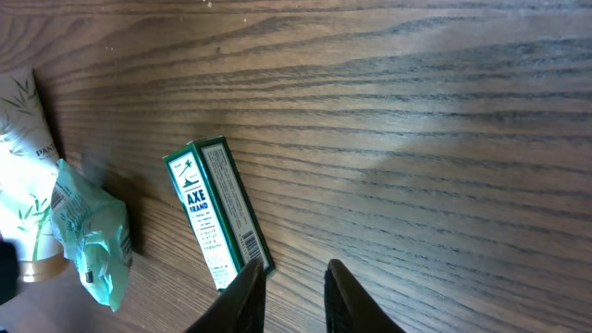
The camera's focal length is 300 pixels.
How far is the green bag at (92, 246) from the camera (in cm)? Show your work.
Real span ≈ 10.3 cm
Endpoints: (84, 178), (99, 302)
Span in the image = √((99 - 84)² + (302 - 178)²) = 125 px
Distance = focal length · real span / span in the image = 300 · 10.3 / 125 = 24.7 cm
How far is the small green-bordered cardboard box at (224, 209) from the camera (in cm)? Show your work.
Real span ≈ 3.8 cm
Endpoints: (190, 223), (248, 200)
Span in the image = √((248 - 190)² + (223 - 200)²) = 62 px
Distance = focal length · real span / span in the image = 300 · 3.8 / 62 = 18.4 cm
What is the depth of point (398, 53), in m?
0.131
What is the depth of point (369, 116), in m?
0.143
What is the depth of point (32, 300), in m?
0.448
